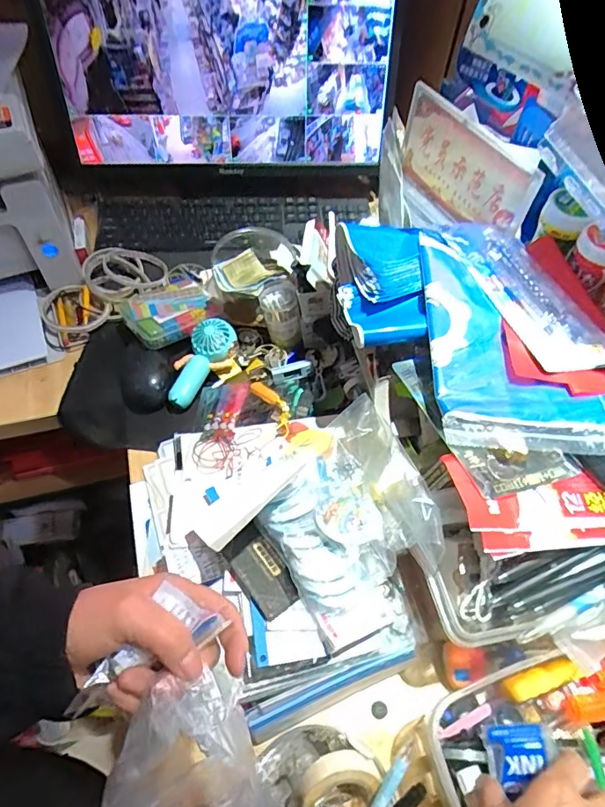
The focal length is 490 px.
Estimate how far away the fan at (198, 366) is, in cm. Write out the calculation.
Endpoints: (231, 325), (169, 403)
Actual size: about 12.4 cm
Size in pixels = sqrt((231 - 169)^2 + (403 - 325)^2) = 100 px
Depth = focal length * actual size / size in pixels = 490 * 12.4 / 100 = 60.8 cm
